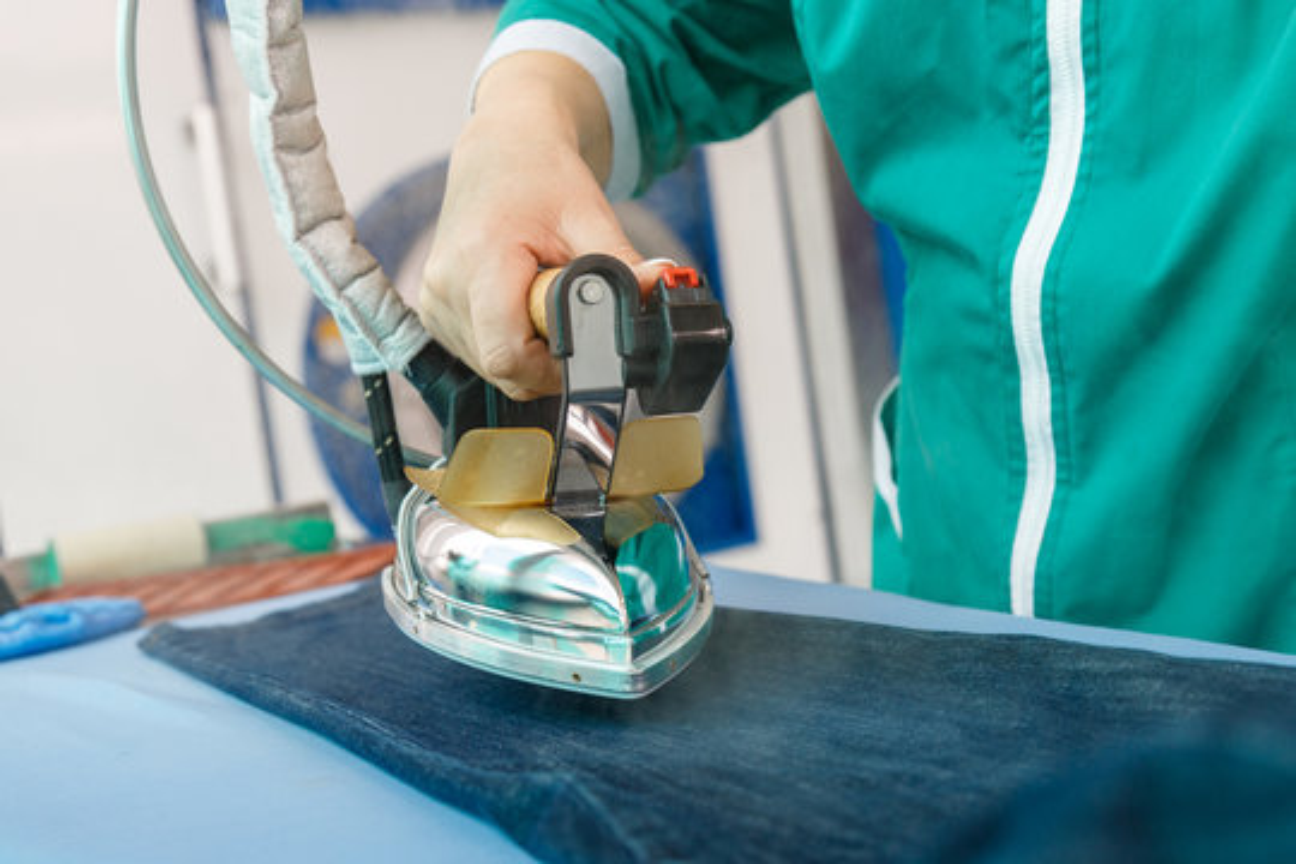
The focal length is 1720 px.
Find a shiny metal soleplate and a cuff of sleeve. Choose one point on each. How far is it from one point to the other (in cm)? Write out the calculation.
Shiny metal soleplate: at (548, 661), depth ≈ 64.7 cm
Cuff of sleeve: at (598, 73), depth ≈ 92.8 cm
Difference in the image plane ≈ 27.9 cm
Depth difference = 92.8 - 64.7 = 28.1 cm
Straight-line distance = √(difference in the image plane² + depth difference²) = √(27.9² + 28.1²) = 39.6 cm
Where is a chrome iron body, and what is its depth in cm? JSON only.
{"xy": [550, 601], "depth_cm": 64.7}
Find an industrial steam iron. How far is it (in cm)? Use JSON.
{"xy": [574, 500], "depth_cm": 69.9}
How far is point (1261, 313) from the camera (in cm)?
75.6
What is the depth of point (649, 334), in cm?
64.0
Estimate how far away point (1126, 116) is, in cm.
77.6
